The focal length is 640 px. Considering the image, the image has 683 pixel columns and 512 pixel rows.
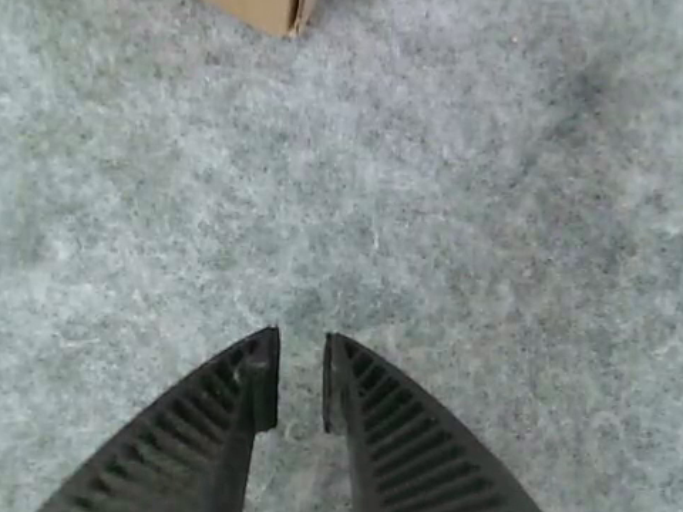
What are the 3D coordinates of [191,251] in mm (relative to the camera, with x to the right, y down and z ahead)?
(-37, -1, 160)

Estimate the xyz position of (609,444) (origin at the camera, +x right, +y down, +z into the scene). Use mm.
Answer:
(68, 48, 163)

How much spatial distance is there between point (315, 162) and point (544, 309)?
0.070 metres

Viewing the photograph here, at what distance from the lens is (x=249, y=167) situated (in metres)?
0.164

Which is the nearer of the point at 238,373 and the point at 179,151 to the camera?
the point at 238,373

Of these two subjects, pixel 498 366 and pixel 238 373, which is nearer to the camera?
pixel 238 373

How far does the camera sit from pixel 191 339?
0.514 ft

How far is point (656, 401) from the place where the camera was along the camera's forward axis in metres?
0.165

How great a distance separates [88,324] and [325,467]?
6.6 centimetres

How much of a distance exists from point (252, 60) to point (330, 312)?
0.068 metres

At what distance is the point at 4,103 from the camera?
0.159m

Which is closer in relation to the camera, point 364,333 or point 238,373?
point 238,373

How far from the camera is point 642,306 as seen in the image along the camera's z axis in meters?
0.168

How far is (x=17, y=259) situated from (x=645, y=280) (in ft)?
0.521

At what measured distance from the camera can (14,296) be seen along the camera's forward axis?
155 millimetres

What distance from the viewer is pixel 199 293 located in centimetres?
15.9

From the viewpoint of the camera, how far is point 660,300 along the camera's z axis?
16.9 centimetres

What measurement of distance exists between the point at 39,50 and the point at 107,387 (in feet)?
0.280

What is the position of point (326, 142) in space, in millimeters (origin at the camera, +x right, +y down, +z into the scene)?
(-4, -29, 166)

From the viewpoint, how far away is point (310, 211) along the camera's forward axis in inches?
6.45

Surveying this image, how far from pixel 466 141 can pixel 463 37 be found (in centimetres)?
2.9
